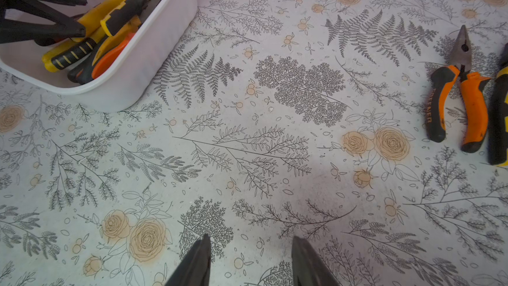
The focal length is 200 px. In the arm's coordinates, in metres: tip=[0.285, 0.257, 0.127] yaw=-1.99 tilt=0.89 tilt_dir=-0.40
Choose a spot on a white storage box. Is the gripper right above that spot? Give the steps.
White storage box: at (111, 93)
Going straight down, the gripper lands at: (251, 244)
Offset right in the picture: about -0.155 m
Offset up in the picture: about 0.139 m
Picture right, in the arm's axes = (cos(yaw), sin(yaw)) = (cos(-1.99), sin(-1.99)) = (-0.407, -0.913)
Picture up, in the arm's axes = (-sin(yaw), cos(yaw)) = (0.913, -0.407)
Move = offset right * picture right + offset up * picture up = -0.155 * (-0.407, -0.913) + 0.139 * (0.913, -0.407) = (0.190, 0.085) m
New position = tip + move = (0.285, 0.257) + (0.190, 0.085) = (0.475, 0.342) m
Length of the move = sqrt(0.190^2 + 0.085^2) = 0.208 m
Lined up (within 0.02 m)? 0.208 >= 0.02, so no
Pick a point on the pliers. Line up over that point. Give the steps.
Pliers: at (444, 76)
Going straight down, the gripper lands at: (251, 244)
Offset right in the picture: about 0.229 m
Offset up in the picture: about 0.170 m
Picture right, in the arm's axes = (cos(yaw), sin(yaw)) = (cos(-1.99), sin(-1.99)) = (-0.407, -0.913)
Picture up, in the arm's axes = (-sin(yaw), cos(yaw)) = (0.913, -0.407)
Move = offset right * picture right + offset up * picture up = 0.229 * (-0.407, -0.913) + 0.170 * (0.913, -0.407) = (0.062, -0.278) m
New position = tip + move = (0.285, 0.257) + (0.062, -0.278) = (0.347, -0.021) m
Length of the move = sqrt(0.062^2 + (-0.278)^2) = 0.285 m
Lined up before moving (within 0.02 m)? 0.285 >= 0.02, so no
